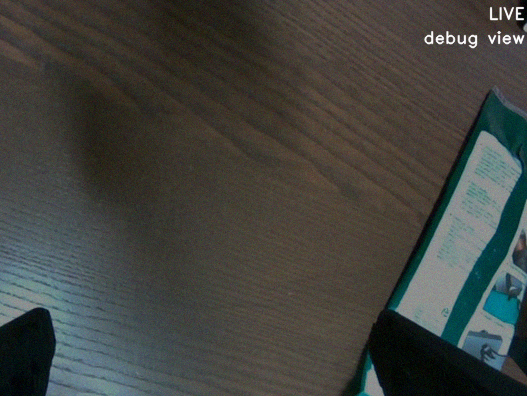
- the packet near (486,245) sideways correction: 0.243 metres to the right
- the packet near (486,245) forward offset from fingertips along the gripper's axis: 0.196 metres
